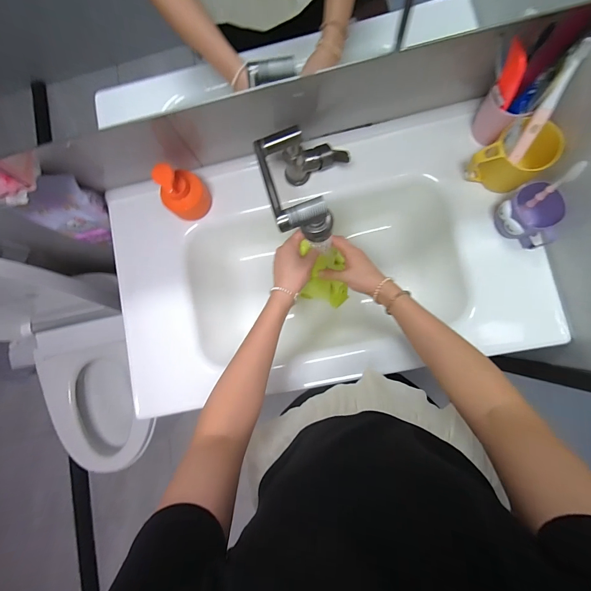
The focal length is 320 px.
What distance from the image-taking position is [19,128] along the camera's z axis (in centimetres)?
161.6

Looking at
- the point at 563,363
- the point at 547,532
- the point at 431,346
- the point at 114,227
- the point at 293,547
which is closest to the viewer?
the point at 547,532

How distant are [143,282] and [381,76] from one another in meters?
0.615

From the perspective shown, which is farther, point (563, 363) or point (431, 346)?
point (563, 363)

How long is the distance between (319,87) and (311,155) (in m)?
0.134

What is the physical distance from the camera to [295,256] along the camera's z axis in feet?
1.636

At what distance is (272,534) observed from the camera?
360mm

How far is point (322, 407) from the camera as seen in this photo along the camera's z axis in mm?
464

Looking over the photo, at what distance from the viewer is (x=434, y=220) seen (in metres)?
0.665

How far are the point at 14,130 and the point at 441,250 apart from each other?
2.066 meters

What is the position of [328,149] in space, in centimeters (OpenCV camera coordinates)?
(6.1, -27.2, 59.4)

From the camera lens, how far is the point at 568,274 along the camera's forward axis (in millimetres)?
572

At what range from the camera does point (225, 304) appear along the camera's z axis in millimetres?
702

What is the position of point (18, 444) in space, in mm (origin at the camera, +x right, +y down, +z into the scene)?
(-1299, 699, 1503)

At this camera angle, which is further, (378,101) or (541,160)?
(378,101)

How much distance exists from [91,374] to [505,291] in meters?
1.335

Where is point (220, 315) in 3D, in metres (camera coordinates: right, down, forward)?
(-0.164, 0.044, 0.694)

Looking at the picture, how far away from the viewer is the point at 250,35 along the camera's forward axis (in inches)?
26.56

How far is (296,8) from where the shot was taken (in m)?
0.617

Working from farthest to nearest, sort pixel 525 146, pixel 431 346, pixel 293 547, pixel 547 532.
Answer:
pixel 525 146 > pixel 431 346 > pixel 293 547 > pixel 547 532

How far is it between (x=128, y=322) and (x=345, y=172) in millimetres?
568

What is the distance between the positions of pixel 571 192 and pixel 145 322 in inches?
32.65

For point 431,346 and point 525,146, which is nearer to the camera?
point 431,346
